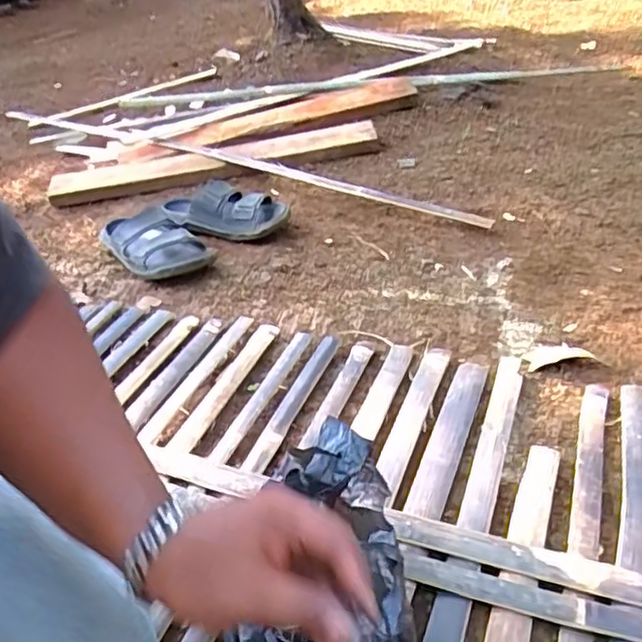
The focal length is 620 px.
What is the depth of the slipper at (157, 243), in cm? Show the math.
Edge pixels: (99, 235), (215, 257)
True size across the line of sight ≈ 20.6 cm
Size in pixels = √((215 − 99)² + (257 − 235)²) = 118 px
Depth = focal length × true size / size in pixels = 620 × 20.6 / 118 = 108.2 cm
